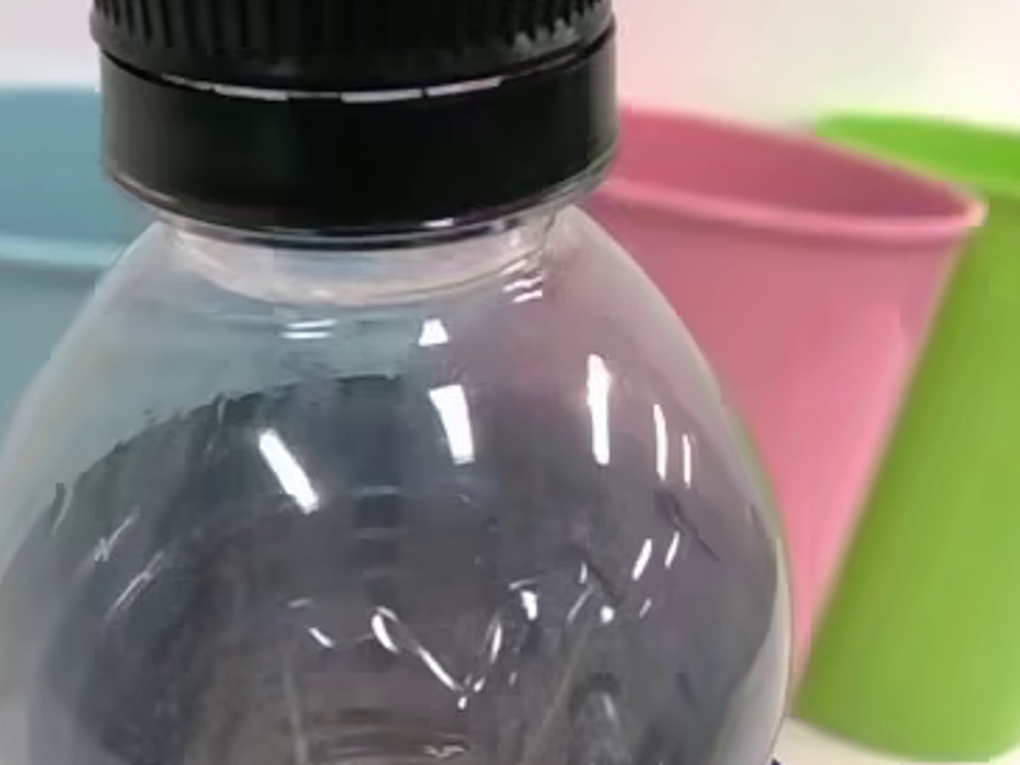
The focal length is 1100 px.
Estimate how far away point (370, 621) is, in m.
0.084
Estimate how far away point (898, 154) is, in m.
0.471
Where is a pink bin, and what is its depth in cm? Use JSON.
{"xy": [814, 297], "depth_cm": 27.0}
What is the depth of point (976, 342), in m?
0.365
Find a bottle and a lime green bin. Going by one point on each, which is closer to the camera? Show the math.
Bottle: at (381, 668), depth: about 8.4 cm
Lime green bin: at (959, 601), depth: about 40.4 cm
Compare the depths: 8.4 < 40.4
Closer to the camera: bottle
